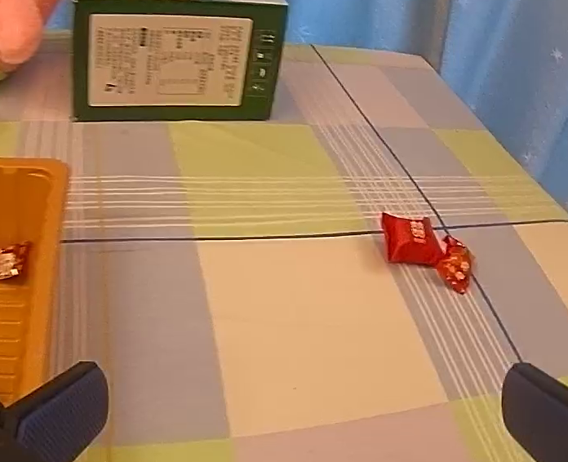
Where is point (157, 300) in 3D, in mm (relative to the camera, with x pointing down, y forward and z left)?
(49, 419, 89)

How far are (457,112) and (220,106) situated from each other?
12.52 inches

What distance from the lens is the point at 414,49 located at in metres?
0.885

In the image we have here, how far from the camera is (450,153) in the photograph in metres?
0.652

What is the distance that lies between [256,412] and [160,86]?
0.346m

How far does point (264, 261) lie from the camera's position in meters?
0.469

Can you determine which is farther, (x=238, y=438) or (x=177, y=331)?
(x=177, y=331)

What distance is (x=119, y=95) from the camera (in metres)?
0.570

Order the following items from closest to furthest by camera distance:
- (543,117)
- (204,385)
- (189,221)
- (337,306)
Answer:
(204,385) → (337,306) → (189,221) → (543,117)

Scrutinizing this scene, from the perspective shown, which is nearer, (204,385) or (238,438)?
(238,438)

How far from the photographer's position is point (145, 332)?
1.297 ft

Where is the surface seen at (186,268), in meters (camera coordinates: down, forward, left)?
(0.028, 0.449, 0.073)

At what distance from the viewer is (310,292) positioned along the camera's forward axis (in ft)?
1.482

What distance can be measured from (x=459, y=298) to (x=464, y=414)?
0.115m

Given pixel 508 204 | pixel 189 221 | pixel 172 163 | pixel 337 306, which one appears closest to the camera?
pixel 337 306

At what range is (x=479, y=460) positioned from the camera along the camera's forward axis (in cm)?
35.5

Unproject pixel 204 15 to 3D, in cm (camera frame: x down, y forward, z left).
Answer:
(-20.2, 54.4, 7.6)

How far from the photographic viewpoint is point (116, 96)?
0.570 metres

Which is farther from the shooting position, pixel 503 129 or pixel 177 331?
pixel 503 129

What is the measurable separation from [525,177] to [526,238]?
121 millimetres

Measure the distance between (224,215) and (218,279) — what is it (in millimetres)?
73

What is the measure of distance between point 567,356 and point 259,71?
393 millimetres

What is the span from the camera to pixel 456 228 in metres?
0.546
